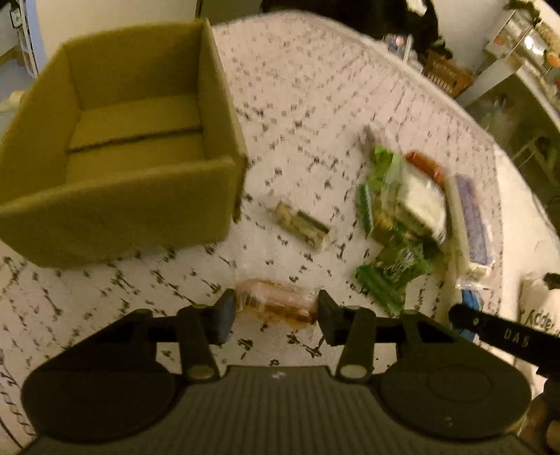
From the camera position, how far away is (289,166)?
0.797ft

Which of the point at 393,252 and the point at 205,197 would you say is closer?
the point at 205,197

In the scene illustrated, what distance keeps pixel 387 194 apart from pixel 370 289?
0.285ft

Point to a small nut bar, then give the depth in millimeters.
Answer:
(302, 224), 199 millimeters

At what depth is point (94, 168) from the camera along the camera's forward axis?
18.9 centimetres

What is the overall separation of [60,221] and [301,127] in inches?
9.74

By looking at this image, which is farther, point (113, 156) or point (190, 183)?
point (113, 156)

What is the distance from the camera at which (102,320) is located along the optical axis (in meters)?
0.149

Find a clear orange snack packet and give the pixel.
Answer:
(277,303)

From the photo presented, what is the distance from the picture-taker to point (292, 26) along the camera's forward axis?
0.397 m

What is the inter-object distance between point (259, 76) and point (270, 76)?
0.054 ft

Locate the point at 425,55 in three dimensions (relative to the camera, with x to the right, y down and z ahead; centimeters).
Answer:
(39.5, -47.9, 49.2)

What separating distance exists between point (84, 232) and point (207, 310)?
0.086 metres

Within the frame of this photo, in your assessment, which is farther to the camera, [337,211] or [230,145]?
[337,211]

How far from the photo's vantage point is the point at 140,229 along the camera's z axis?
0.135 metres

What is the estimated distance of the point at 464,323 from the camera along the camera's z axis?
13.8 cm

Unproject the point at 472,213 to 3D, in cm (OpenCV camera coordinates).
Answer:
(19.5, -2.1, 20.8)

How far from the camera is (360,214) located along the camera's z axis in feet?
0.766

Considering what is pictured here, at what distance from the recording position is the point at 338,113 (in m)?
0.303
